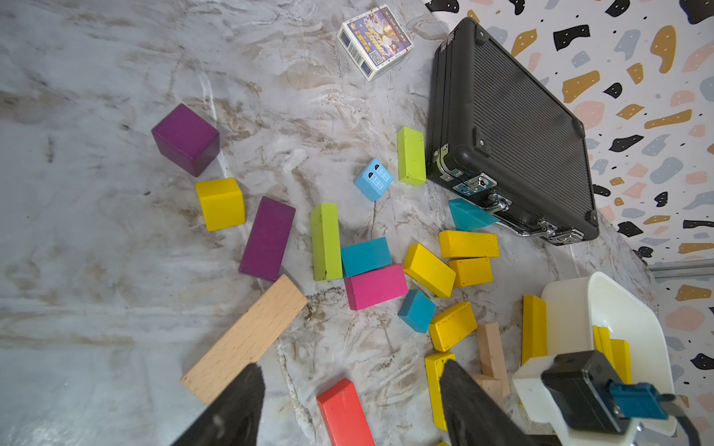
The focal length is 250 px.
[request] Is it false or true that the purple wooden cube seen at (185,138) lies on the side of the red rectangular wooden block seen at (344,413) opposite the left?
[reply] false
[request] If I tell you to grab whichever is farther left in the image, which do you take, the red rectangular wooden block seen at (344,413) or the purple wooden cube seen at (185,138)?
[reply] the purple wooden cube
